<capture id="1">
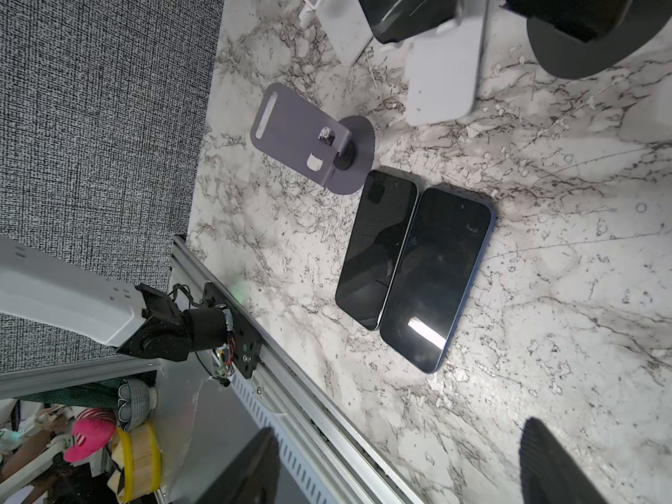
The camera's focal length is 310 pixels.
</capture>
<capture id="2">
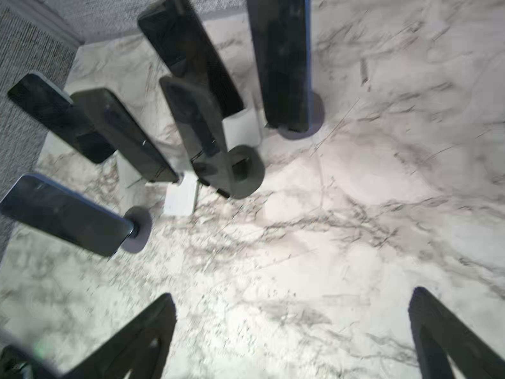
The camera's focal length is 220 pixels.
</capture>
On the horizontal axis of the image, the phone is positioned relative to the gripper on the left.
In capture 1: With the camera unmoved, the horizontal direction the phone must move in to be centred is left.
